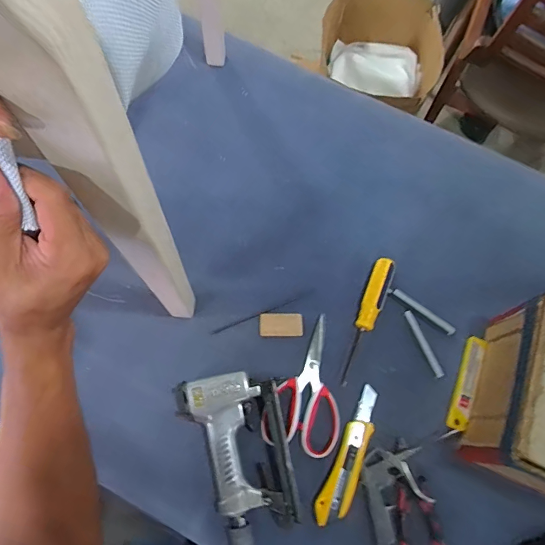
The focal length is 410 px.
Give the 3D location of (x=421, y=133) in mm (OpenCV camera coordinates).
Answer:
(268, -250, 764)

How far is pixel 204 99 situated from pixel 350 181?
1.022 feet

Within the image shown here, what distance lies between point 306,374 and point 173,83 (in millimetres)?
572

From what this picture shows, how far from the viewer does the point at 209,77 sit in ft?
2.585

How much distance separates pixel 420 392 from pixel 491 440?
106 millimetres

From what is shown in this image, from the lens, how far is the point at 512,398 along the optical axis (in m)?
0.496

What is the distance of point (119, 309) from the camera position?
1.946ft

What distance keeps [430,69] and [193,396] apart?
1.315 m

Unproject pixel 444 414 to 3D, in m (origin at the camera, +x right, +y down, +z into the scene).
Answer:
(0.236, 0.196, 0.573)

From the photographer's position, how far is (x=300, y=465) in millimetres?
532

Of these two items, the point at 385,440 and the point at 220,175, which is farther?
the point at 220,175

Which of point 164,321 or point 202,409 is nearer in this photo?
point 202,409

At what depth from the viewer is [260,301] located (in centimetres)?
61.4

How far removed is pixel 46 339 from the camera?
0.926ft

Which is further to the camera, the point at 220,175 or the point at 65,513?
the point at 220,175

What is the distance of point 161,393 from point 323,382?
0.743ft

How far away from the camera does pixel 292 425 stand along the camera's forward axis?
550 mm

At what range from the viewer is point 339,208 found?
2.453 feet

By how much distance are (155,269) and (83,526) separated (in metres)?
0.246

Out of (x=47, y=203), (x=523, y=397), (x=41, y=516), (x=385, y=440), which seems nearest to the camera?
(x=47, y=203)

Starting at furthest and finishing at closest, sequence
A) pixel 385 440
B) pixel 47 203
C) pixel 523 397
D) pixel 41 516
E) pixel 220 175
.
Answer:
1. pixel 220 175
2. pixel 385 440
3. pixel 523 397
4. pixel 41 516
5. pixel 47 203

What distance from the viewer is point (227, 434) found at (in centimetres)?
52.6

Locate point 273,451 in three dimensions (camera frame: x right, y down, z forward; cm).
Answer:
(0.0, 23.5, 53.6)
